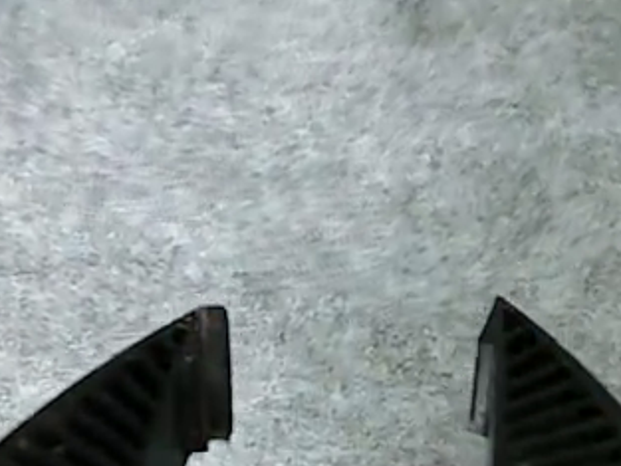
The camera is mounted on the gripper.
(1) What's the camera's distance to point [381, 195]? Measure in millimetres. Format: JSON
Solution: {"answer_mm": 188}
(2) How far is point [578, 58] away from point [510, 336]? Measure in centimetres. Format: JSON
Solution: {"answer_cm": 7.1}
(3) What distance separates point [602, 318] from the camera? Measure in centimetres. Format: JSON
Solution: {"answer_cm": 20.8}
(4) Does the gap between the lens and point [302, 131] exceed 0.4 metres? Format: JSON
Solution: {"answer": false}
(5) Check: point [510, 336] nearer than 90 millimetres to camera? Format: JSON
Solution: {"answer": false}
